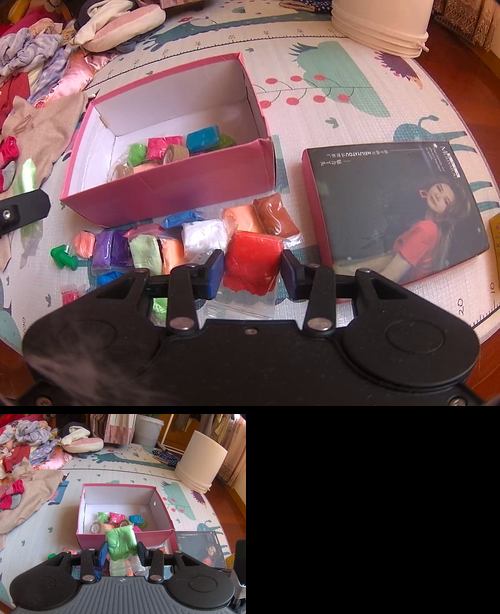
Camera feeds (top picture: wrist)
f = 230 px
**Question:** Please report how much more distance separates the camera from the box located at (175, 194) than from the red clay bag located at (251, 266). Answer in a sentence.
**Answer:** Depth difference is 13.8 cm.

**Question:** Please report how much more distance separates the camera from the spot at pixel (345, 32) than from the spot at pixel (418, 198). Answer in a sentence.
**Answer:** Depth difference is 24.8 cm.

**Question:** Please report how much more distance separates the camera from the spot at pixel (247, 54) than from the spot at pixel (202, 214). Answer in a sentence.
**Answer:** Depth difference is 17.6 cm.

